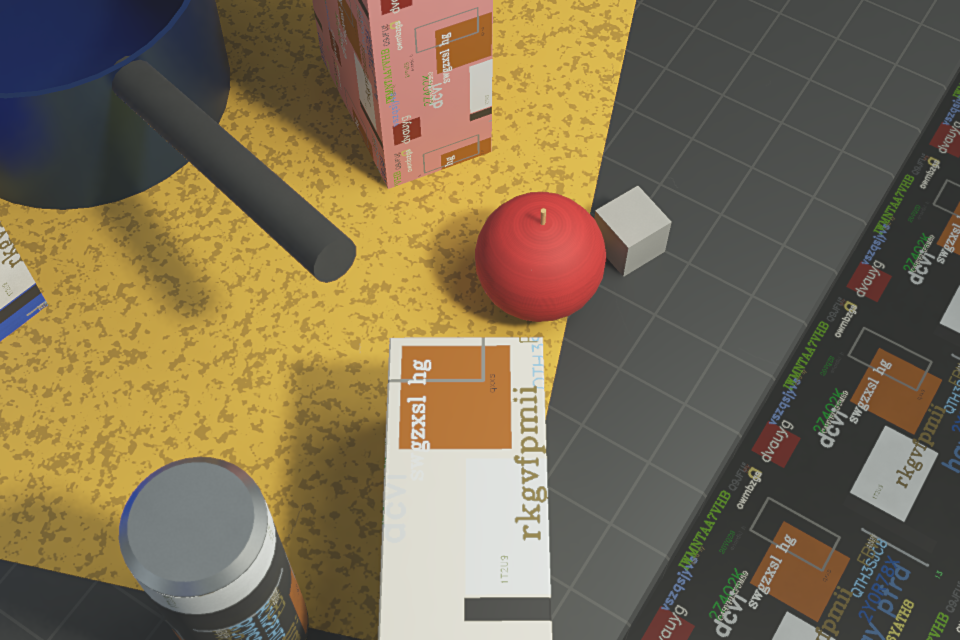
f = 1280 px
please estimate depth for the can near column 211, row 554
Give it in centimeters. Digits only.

44.9

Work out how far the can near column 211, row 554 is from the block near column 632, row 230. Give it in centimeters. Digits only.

29.0

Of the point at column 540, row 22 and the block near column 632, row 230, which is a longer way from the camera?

point at column 540, row 22

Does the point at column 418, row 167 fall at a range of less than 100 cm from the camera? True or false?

True

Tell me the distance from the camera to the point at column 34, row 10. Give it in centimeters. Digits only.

75.1

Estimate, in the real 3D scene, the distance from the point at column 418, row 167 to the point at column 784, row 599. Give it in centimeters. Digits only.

103.2

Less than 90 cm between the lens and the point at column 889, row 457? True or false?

False

